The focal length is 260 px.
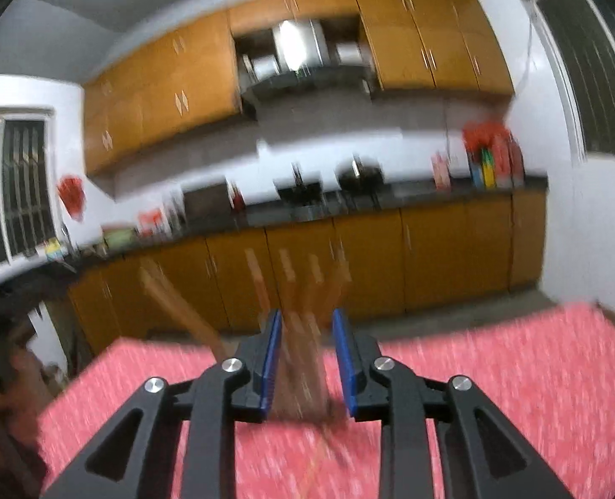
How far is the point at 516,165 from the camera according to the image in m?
1.36

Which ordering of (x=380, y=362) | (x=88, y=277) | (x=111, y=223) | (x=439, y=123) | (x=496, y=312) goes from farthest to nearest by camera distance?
1. (x=111, y=223)
2. (x=439, y=123)
3. (x=496, y=312)
4. (x=88, y=277)
5. (x=380, y=362)

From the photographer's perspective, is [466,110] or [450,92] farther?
[466,110]

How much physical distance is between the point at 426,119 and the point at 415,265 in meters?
1.17

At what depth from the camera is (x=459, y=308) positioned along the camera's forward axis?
58.55 inches

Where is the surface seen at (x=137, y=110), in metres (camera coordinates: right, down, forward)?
(-1.312, -1.083, 1.459)

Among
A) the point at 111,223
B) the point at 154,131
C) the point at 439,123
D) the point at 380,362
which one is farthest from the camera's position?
the point at 111,223

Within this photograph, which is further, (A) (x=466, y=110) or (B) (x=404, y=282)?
(A) (x=466, y=110)

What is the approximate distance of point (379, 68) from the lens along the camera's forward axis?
130.2 cm

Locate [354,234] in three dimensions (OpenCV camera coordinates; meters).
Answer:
(0.254, -0.084, 1.386)

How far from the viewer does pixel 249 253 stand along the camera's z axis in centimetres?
145.7

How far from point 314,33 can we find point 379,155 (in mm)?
1036

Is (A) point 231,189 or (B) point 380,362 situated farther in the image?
(A) point 231,189

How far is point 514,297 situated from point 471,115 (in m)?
1.48

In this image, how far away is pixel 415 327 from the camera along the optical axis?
143.9 centimetres

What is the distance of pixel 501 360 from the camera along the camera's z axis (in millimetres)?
321

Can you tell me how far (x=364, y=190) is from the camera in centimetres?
156.8

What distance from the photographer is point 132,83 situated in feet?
4.58

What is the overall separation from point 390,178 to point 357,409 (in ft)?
6.39

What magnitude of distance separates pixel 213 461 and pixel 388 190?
1.91 meters

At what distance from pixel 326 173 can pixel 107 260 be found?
1713 millimetres

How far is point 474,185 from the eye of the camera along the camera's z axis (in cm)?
155.8

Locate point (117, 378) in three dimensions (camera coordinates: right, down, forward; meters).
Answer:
(-0.424, 0.285, 0.405)
